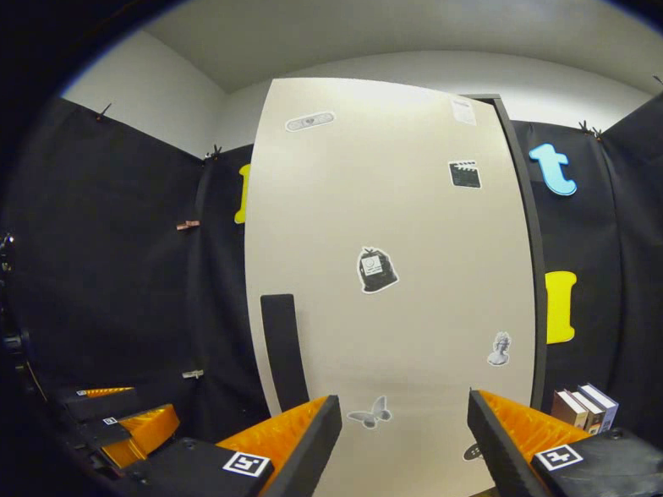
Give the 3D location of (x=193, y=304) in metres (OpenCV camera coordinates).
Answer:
(-0.485, 0.197, 0.824)

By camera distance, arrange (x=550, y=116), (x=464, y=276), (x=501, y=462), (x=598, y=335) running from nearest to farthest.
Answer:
(x=501, y=462) < (x=464, y=276) < (x=598, y=335) < (x=550, y=116)

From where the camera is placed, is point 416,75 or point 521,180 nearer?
point 521,180

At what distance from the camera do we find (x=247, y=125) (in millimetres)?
1114

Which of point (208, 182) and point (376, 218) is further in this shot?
point (208, 182)

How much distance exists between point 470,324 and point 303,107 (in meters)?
0.394

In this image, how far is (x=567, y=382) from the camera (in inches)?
25.28

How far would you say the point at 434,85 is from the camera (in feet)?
3.570

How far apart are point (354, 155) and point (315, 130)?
0.221 feet

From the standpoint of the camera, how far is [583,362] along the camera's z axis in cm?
62.9

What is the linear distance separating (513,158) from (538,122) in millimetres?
1071

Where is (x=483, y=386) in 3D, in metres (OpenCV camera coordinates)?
(0.188, 0.204, 0.266)

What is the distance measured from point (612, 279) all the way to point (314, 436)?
126.3 cm

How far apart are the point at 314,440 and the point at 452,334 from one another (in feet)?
0.804

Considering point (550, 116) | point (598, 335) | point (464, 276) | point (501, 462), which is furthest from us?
point (550, 116)

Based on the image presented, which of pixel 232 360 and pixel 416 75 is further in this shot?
pixel 416 75

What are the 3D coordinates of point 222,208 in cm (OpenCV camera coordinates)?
(-40.2, -16.9, 92.4)

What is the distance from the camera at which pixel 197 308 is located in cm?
82.3

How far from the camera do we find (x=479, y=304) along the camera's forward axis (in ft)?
0.944

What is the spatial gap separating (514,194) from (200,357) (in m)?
0.996

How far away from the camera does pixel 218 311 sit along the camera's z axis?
846 mm

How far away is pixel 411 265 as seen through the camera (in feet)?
0.964

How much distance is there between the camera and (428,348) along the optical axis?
0.277 metres
